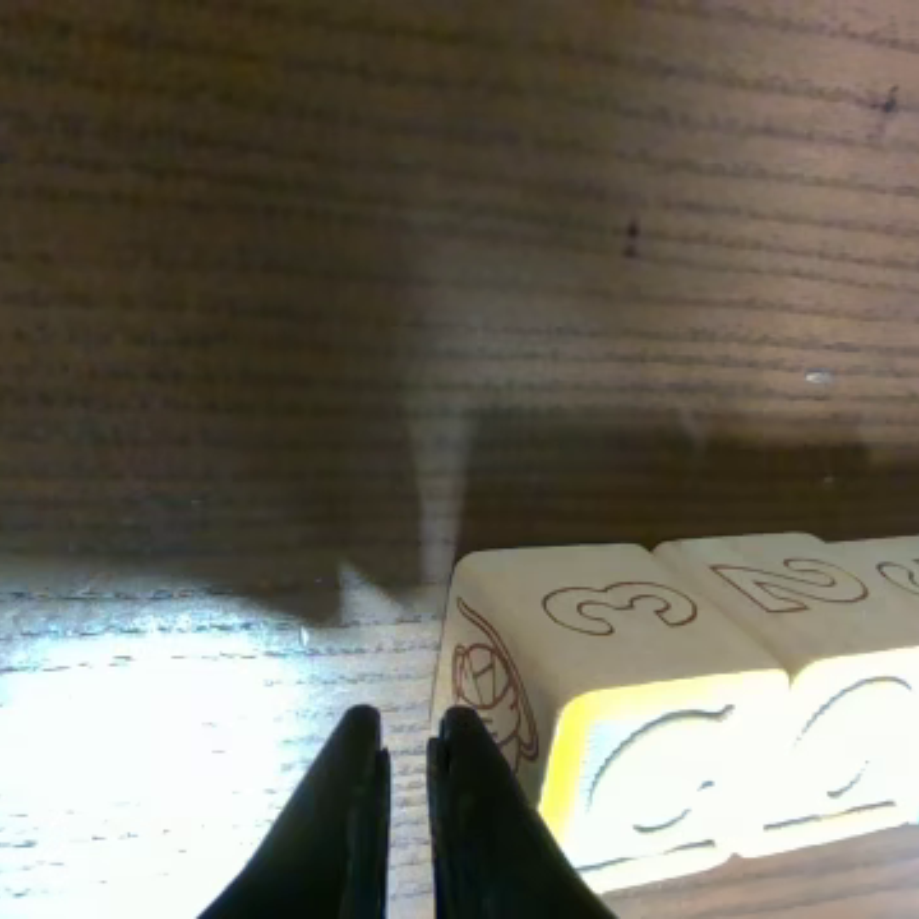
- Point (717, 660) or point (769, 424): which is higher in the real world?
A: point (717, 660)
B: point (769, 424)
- A
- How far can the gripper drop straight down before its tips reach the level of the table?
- 1.7 centimeters
